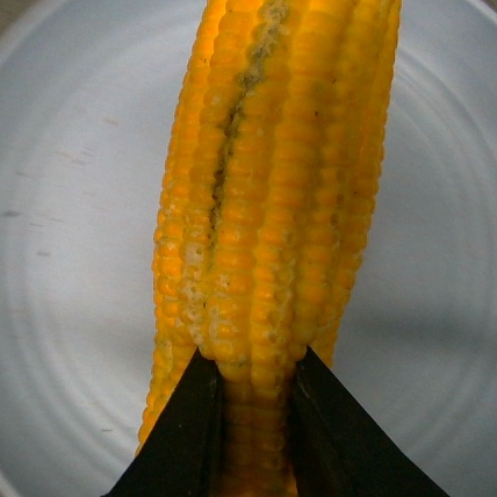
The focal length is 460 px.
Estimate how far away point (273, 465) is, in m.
0.09
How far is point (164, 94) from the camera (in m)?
0.18
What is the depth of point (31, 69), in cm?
16.4
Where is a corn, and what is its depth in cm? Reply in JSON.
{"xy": [275, 145], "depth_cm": 8.5}
